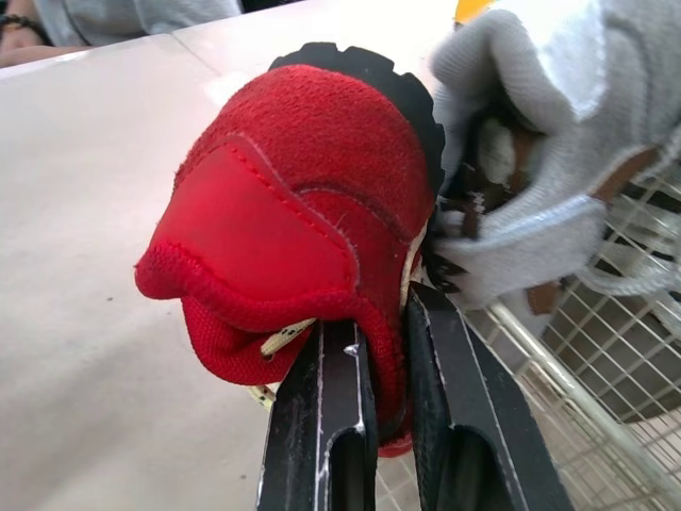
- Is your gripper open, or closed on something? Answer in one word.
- Closed
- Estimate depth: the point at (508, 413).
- about 2.4 inches
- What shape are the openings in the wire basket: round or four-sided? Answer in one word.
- Four-sided
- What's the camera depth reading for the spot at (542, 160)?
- about 4.0 inches
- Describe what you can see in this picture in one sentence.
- A black gripper is holding a red shoe above a pale surface, next to a wire basket with grey and white footwear in and around it, and part of a person is visible at the top left.
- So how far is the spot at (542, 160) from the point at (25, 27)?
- about 37.4 inches
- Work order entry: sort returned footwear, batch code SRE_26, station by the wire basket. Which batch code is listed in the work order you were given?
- Batch code SRE_26
